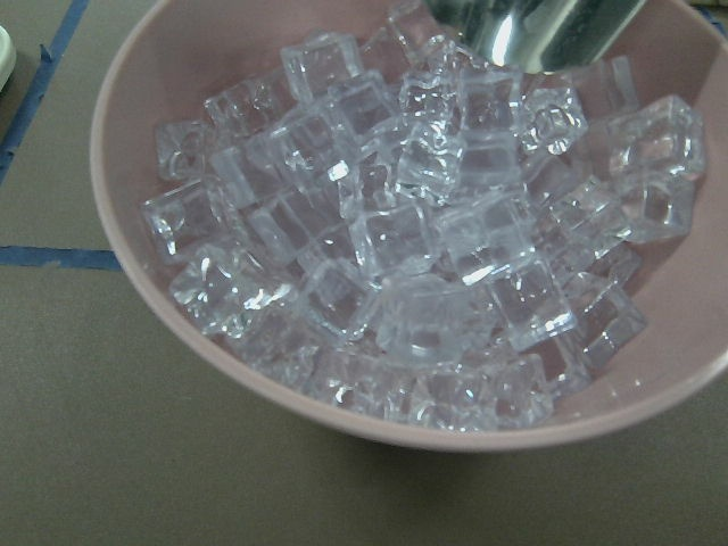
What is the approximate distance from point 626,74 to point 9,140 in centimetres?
29.2

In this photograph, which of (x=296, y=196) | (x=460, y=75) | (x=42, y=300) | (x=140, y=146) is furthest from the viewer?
(x=42, y=300)

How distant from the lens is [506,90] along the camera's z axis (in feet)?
0.685

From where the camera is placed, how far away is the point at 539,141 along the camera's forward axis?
0.205 m

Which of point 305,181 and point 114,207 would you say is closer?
point 114,207

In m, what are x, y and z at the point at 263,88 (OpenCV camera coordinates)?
(-0.039, -0.073, 0.204)

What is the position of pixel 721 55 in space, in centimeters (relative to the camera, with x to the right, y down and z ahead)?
(11.9, -7.4, 17.5)

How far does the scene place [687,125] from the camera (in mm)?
184

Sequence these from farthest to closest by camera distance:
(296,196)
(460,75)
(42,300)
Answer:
(42,300)
(460,75)
(296,196)

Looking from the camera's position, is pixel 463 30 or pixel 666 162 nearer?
pixel 666 162

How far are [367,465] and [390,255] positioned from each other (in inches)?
3.24

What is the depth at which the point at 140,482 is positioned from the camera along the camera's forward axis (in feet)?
0.638

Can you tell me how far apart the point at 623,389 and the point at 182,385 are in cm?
16.0

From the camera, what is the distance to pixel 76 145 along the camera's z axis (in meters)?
0.271

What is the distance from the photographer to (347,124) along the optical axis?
0.644 feet

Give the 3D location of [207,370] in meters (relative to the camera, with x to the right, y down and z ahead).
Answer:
(-0.064, 0.038, 0.216)

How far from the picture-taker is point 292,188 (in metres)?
0.188

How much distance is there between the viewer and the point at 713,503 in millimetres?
198

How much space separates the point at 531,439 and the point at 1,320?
0.220 metres

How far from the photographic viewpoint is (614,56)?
0.206 metres

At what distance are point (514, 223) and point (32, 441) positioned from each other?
196mm

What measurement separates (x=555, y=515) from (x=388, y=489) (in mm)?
62

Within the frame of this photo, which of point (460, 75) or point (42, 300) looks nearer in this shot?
point (460, 75)
